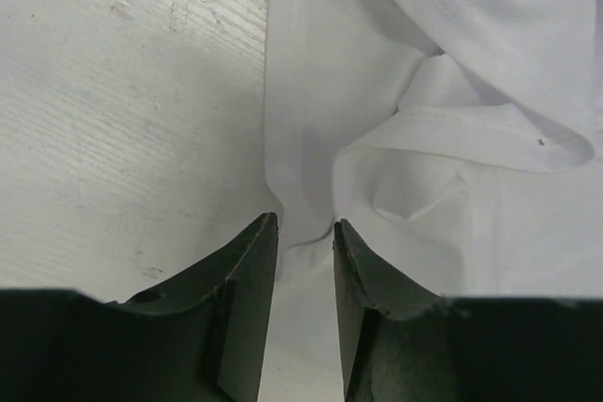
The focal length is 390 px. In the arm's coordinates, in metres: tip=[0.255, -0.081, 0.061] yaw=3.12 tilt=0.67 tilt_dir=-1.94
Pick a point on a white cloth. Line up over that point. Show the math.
White cloth: pixel (453, 76)
Where the gripper would land: (282, 189)
Offset right in the image ≈ 0.071 m
Offset up in the image ≈ 0.056 m
Image right, in the arm's axes = (cos(yaw), sin(yaw)) = (cos(3.12), sin(3.12)) = (-1.000, 0.022)
Image up, in the arm's axes = (-sin(yaw), cos(yaw)) = (-0.022, -1.000)
Move = offset right × image right + offset up × image up = 0.071 × (-1.000, 0.022) + 0.056 × (-0.022, -1.000) = (-0.072, -0.054) m
New position = tip + move = (0.255, -0.081) + (-0.072, -0.054) = (0.183, -0.135) m
Length of the move = √((-0.072)² + (-0.054)²) = 0.090 m
Lined up to begin with (within 0.02 m)? 0.090 ≥ 0.02, so no
